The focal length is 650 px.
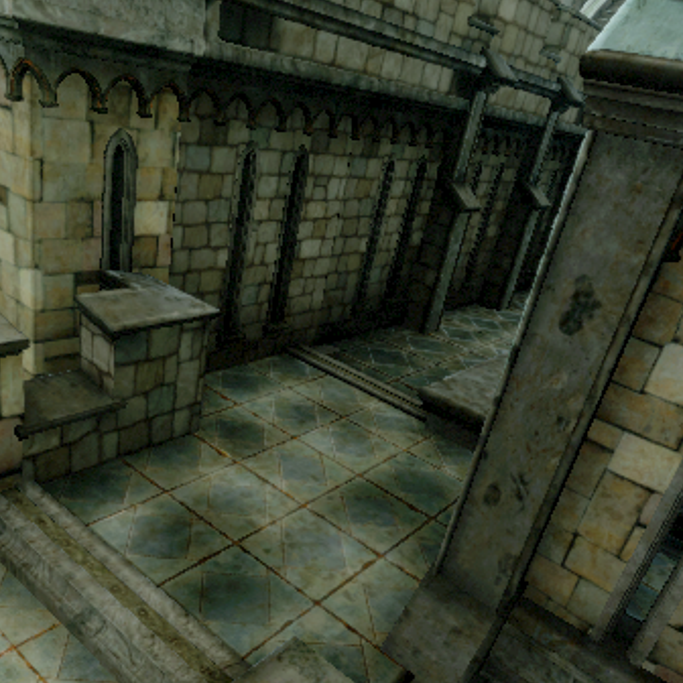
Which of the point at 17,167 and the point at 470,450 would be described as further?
the point at 470,450

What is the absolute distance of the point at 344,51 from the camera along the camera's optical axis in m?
8.80

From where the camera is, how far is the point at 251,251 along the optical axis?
29.6 feet

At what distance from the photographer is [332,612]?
5.23 m

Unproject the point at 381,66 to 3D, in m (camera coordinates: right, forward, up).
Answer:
(0.52, 9.49, 3.66)

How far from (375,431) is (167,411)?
2.79 meters

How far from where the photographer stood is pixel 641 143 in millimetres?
3866

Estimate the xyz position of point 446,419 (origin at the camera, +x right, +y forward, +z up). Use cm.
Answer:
(137, 857, -108)

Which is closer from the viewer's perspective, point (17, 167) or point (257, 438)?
point (17, 167)

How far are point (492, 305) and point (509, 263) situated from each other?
104 centimetres

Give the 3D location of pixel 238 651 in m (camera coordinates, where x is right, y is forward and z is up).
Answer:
(-0.78, 4.65, -2.37)

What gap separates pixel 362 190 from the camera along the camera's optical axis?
10594 mm

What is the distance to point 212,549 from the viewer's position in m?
5.67

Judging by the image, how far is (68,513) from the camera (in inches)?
219

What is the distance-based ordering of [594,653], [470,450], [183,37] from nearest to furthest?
[594,653], [183,37], [470,450]

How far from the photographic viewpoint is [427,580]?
16.8 ft

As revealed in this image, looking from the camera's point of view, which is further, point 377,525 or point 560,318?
point 377,525

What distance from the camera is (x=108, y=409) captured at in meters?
6.30

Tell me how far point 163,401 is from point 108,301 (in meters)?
1.21

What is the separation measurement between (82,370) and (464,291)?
10187mm

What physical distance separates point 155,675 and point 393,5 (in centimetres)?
858

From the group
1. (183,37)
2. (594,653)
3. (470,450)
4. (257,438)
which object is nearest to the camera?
(594,653)

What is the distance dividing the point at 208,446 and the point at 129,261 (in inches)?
89.4
